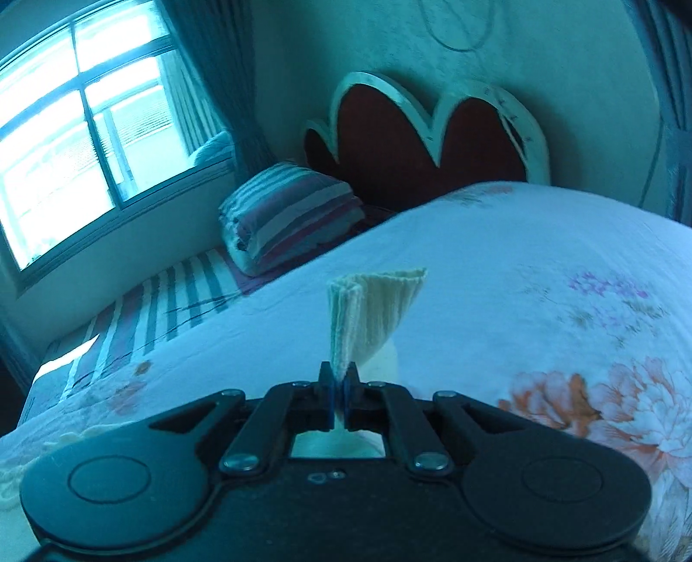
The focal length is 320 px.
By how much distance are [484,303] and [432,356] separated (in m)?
0.076

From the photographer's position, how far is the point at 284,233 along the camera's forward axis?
1.177 meters

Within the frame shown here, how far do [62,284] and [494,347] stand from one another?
2054mm

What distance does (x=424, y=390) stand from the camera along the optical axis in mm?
212

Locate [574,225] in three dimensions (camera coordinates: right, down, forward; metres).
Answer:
(0.297, -0.088, 0.321)

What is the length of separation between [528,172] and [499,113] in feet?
0.571

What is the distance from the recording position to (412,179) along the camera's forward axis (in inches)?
45.05

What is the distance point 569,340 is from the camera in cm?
19.8

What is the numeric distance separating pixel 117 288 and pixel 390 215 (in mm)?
1538

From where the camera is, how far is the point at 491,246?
0.340 meters

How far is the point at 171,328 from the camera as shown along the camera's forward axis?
108.4 centimetres

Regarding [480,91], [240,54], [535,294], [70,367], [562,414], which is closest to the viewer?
[562,414]

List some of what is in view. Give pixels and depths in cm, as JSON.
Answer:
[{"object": "headboard", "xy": [432, 143], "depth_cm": 95.6}, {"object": "floral bedspread", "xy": [540, 268], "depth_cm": 27.9}]

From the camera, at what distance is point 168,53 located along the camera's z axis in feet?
4.139

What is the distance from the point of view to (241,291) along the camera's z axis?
117.0 cm

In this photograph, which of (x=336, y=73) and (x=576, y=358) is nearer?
(x=576, y=358)

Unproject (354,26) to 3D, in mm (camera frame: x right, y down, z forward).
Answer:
(63, -1094, 975)

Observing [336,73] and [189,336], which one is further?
[336,73]
